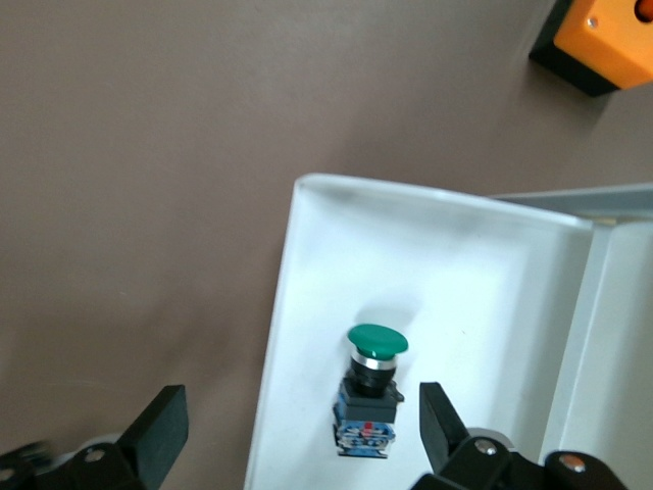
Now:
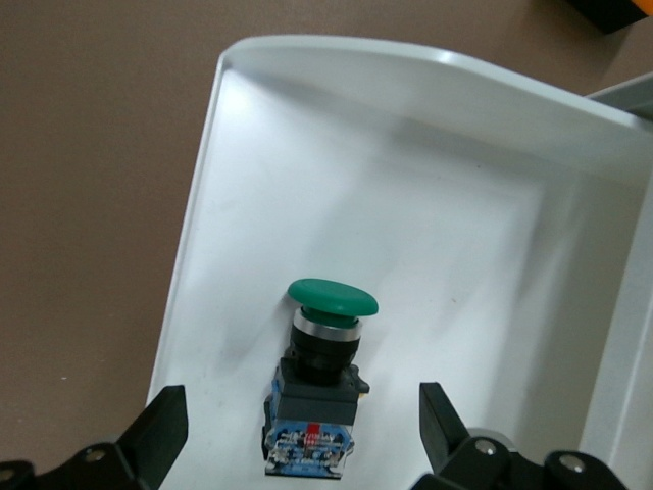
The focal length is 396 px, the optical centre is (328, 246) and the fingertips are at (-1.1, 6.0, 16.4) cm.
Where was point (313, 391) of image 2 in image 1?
[367, 401]
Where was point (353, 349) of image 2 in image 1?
[392, 374]
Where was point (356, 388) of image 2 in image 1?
[395, 398]
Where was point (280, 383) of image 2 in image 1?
[344, 396]
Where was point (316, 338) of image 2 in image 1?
[368, 368]
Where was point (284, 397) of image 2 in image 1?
[348, 406]
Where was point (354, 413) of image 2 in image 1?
[394, 415]
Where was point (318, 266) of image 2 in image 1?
[367, 315]
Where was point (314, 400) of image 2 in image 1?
[368, 407]
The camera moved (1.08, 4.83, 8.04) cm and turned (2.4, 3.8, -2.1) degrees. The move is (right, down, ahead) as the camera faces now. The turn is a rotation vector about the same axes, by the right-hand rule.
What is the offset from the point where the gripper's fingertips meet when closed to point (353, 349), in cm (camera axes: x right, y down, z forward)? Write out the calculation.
Match in image 1: (392, 374)
Lens distortion: small
Corrected for the turn = (392, 374) rotated by (-2.4, -3.8, 2.1) degrees = (361, 393)
Parallax in y = 393 - 349 = 44 px
Pixels from centre = 393 - 246 = 147 px
Depth = (focal length * move down - pixels from centre * move ahead) / parallax = (396 * 4.83 - 147 * 8.04) / 44 = (1912.68 - 1181.88) / 44 = 730.8 / 44 = 16.6 cm
Right of the camera = (x - centre x) * depth / focal length = (353 - 328) * 16.6 / 396 = 1.0 cm
Down from the camera = (y - centre y) * depth / focal length = (349 - 246) * 16.6 / 396 = 4.3 cm
Offset = (right, down, depth) - fingertips = (1.0, 4.3, 16.6) - (-1.1, 6.0, 16.4) = (2.1, -1.7, 0.2) cm
Between the fingers? maybe
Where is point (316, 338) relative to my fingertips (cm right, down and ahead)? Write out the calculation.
Match in image 1: (368, 368)
Lens distortion: small
Corrected for the turn = (368, 368) rotated by (-2.4, -3.8, 2.1) degrees = (337, 387)
Parallax in y = 387 - 338 = 49 px
Pixels from centre = 387 - 246 = 141 px
Depth = (focal length * move down - pixels from centre * move ahead) / parallax = (396 * 4.83 - 141 * 8.04) / 49 = (1912.68 - 1133.64) / 49 = 779.04 / 49 = 15.9 cm
Right of the camera = (x - centre x) * depth / focal length = (316 - 328) * 15.9 / 396 = -0.5 cm
Down from the camera = (y - centre y) * depth / focal length = (338 - 246) * 15.9 / 396 = 3.7 cm
Offset = (right, down, depth) - fingertips = (-0.5, 3.7, 15.9) - (-1.1, 6.0, 16.4) = (0.6, -2.3, -0.5) cm
Between the fingers? no
